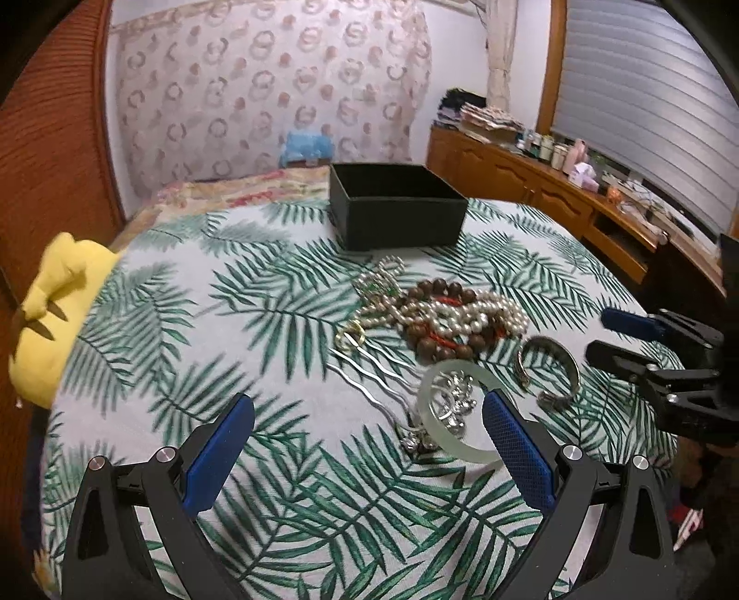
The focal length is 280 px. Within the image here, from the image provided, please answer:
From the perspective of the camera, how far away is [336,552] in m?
0.103

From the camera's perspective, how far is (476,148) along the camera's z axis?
1.543 metres

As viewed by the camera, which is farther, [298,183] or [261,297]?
[298,183]

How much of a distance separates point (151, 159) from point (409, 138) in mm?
2017

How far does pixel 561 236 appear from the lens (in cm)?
38.6

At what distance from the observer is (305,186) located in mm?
1169

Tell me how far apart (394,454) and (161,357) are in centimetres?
17.7

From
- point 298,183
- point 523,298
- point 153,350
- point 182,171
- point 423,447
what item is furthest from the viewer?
point 182,171

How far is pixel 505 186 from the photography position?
1398 mm

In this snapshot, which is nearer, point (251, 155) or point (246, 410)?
point (246, 410)

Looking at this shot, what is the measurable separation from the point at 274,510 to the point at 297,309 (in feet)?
0.483

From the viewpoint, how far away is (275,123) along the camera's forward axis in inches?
63.25

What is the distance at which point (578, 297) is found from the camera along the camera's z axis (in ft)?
0.879

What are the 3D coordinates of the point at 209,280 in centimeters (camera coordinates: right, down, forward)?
(-14.8, -3.1, 23.3)

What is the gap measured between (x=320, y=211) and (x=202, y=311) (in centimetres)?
20.2

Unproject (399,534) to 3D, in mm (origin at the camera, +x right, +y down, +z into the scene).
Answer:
(15, 112, 112)

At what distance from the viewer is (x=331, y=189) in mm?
319

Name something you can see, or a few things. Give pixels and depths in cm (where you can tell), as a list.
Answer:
- wavy silver hairpin (370, 379): 17.9 cm
- wooden cabinet (554, 203): 111.1 cm
- open black box (397, 213): 25.7 cm
- yellow plush toy (51, 305)
- pale green bangle (455, 432)
- silver bangle (550, 369)
